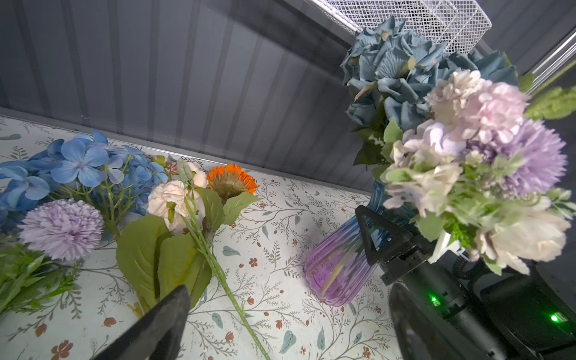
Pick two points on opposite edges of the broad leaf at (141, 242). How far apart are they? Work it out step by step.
True span ≈ 9.1 cm
Edges: (133, 287), (147, 215)
Span in the image = √((147 − 133)² + (287 − 215)²) = 73 px
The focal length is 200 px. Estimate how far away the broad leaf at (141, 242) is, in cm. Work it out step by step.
Distance from the camera = focal length × true span ÷ span in the image = 200 × 9.1 ÷ 73 = 24.9 cm
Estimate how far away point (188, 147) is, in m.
0.506
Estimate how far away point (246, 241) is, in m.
0.389
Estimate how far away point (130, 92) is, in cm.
39.9
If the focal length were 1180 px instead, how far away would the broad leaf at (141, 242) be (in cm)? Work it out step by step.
Distance from the camera = focal length × true span ÷ span in the image = 1180 × 9.1 ÷ 73 = 147.1 cm
